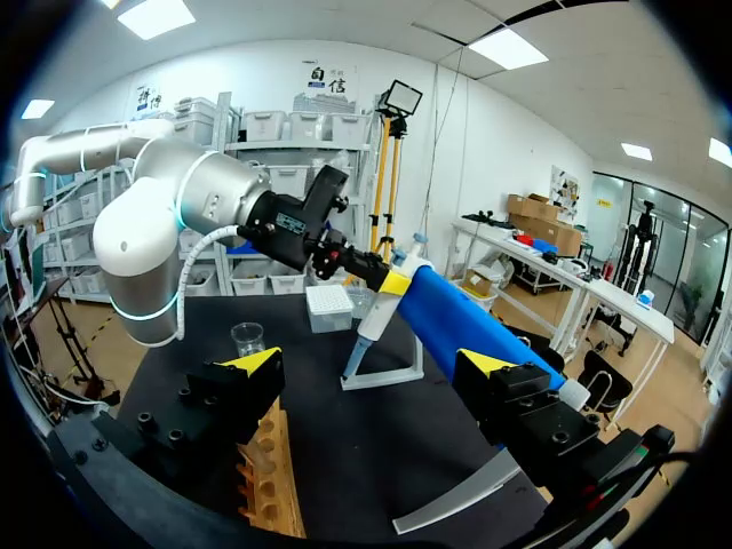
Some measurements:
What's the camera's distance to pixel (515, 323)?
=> 202.6 cm
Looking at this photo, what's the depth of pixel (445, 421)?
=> 34.4 cm
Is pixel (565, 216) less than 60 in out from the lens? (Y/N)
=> N
